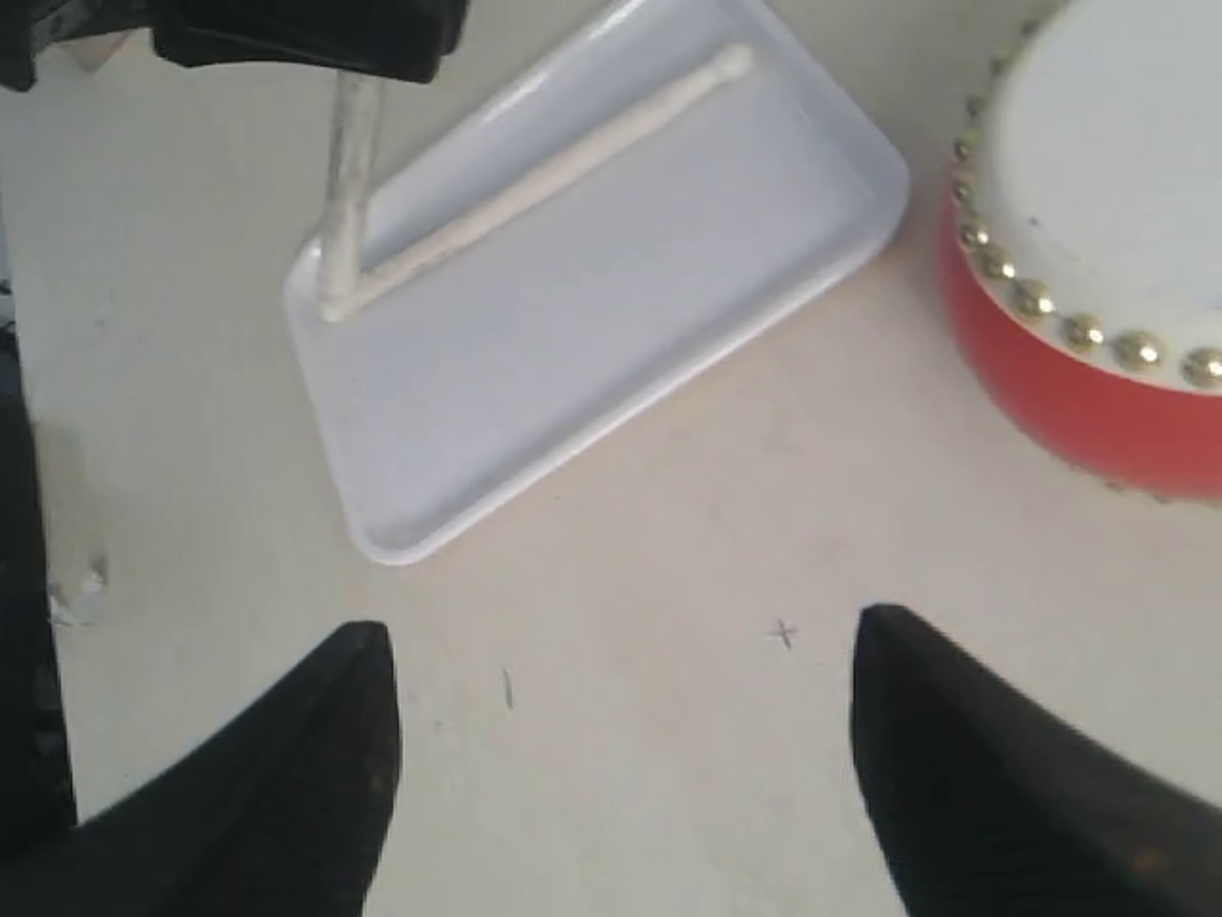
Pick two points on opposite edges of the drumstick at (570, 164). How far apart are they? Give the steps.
Physical size ≈ 22.9 cm
Opposite edges: (326, 317), (752, 51)
Size in the image = sqrt((752 - 326)^2 + (317 - 51)^2) = 502 px
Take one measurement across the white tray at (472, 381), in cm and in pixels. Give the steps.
Physical size ≈ 26.3 cm
Opposite edges: (318, 416), (828, 75)
Size in the image = sqrt((828 - 318)^2 + (416 - 75)^2) = 613 px
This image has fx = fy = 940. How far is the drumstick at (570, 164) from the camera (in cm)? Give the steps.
Distance from the camera = focal length * physical size / size in the image = 940 * 22.9 / 502 = 42.9 cm
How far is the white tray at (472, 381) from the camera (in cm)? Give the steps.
Distance from the camera = focal length * physical size / size in the image = 940 * 26.3 / 613 = 40.3 cm
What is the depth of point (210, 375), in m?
0.49
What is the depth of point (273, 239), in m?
0.50
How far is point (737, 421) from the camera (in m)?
0.34
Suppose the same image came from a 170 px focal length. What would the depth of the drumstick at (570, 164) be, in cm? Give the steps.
Distance from the camera = focal length * physical size / size in the image = 170 * 22.9 / 502 = 7.8 cm
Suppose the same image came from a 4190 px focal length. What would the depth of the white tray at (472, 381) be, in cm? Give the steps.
Distance from the camera = focal length * physical size / size in the image = 4190 * 26.3 / 613 = 179.8 cm
